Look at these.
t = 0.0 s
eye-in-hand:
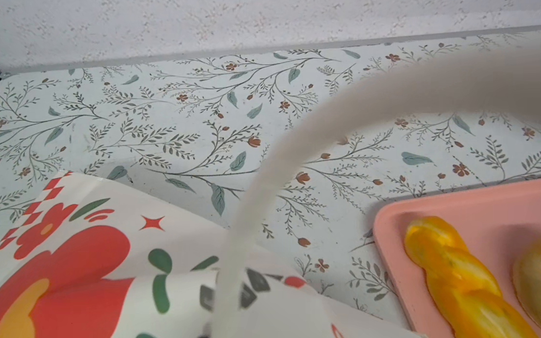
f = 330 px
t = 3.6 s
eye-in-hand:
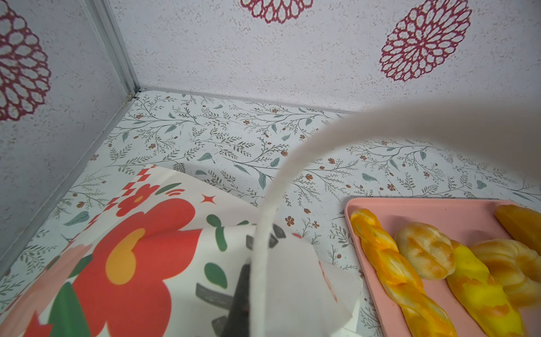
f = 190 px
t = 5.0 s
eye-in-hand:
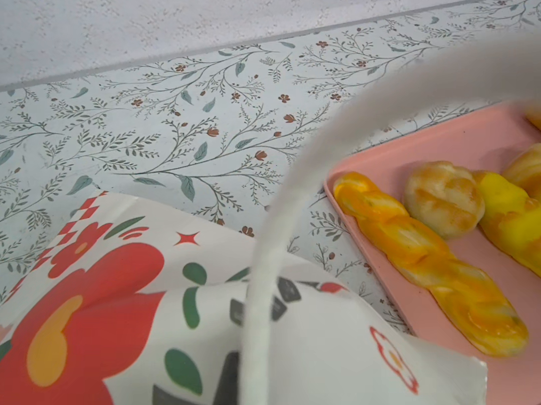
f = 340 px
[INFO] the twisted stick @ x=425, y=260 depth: 13.0 inches.
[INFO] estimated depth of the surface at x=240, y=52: 21.1 inches.
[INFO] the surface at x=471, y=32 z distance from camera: 23.1 inches.
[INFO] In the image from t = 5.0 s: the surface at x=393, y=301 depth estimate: 12.7 inches.
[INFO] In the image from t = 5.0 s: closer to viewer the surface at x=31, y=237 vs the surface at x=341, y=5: The surface at x=31, y=237.
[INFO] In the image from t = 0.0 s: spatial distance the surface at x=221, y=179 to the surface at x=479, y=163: 11.4 inches.
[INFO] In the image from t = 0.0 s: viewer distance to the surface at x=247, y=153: 15.7 inches.
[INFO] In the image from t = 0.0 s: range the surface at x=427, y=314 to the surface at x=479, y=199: 5.4 inches.
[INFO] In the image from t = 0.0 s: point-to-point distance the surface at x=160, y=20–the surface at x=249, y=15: 5.6 inches.
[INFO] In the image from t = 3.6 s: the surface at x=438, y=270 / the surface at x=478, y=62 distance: 20.4 inches.
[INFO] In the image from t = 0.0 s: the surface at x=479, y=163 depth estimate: 16.0 inches.
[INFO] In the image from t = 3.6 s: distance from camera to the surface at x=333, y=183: 15.3 inches.
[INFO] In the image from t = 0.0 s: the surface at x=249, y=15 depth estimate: 20.3 inches.
